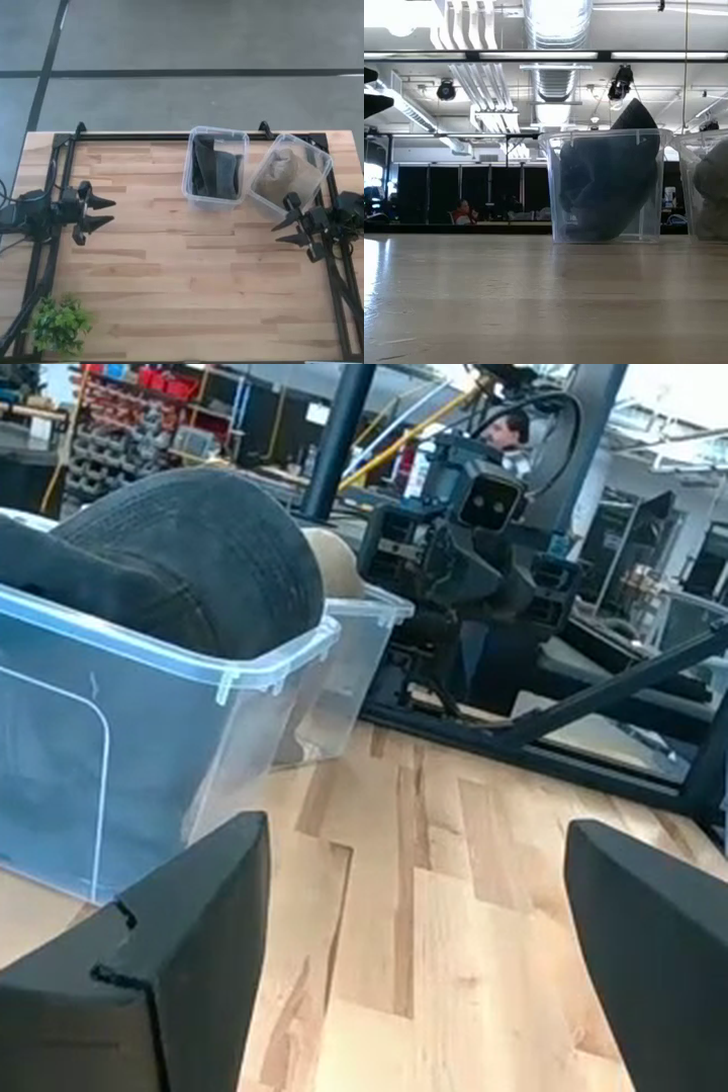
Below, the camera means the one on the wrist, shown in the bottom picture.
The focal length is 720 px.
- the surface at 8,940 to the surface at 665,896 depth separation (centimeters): 23
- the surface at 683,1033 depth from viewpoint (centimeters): 8
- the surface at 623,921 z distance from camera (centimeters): 9
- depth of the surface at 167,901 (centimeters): 7
